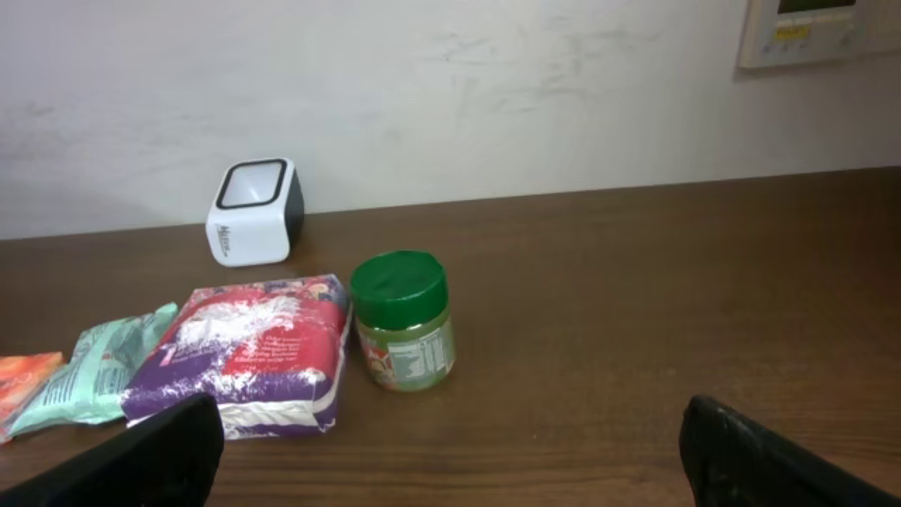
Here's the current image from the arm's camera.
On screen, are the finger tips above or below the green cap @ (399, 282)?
Below.
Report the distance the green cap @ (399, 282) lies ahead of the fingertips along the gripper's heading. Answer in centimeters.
19.9 centimeters.
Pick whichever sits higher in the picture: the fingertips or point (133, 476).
The fingertips.
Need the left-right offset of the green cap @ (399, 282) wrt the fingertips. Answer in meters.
0.033 meters to the left.
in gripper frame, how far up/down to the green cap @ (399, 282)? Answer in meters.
0.075 meters down.
